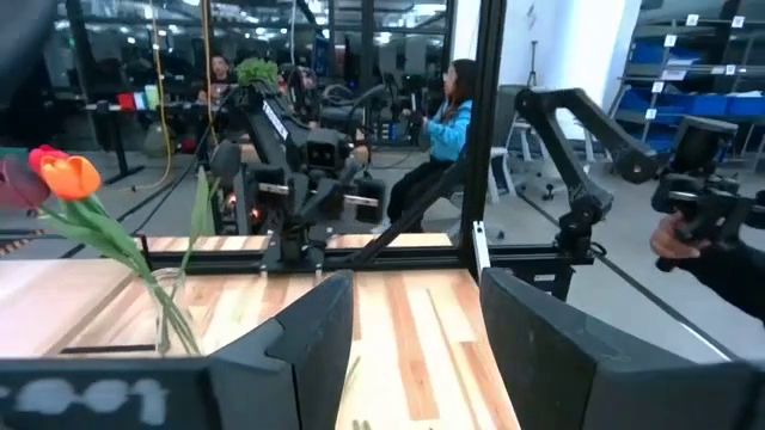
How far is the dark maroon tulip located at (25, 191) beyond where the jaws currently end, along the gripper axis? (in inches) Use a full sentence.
The forward offset of the dark maroon tulip located at (25, 191) from the gripper's fingertips along the approach axis is 8.8 inches.
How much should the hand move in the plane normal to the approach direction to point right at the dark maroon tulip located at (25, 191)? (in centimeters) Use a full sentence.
It's 32.5 centimeters to the left and 3.7 centimeters down in the gripper's frame.
